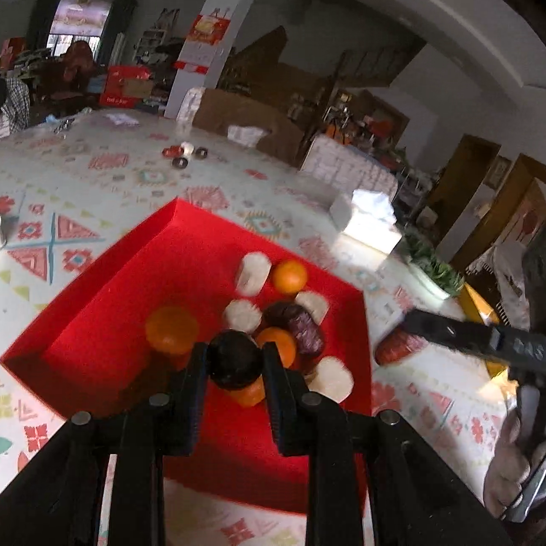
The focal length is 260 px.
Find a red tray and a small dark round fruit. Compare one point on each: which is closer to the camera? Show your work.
Red tray: pixel (86, 347), depth ~ 15.0 cm
Small dark round fruit: pixel (233, 356), depth ~ 10.2 cm
Comparison: 10.2 < 15.0
Answer: small dark round fruit
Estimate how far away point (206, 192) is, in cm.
37.0
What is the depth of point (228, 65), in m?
2.46
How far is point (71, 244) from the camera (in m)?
0.21
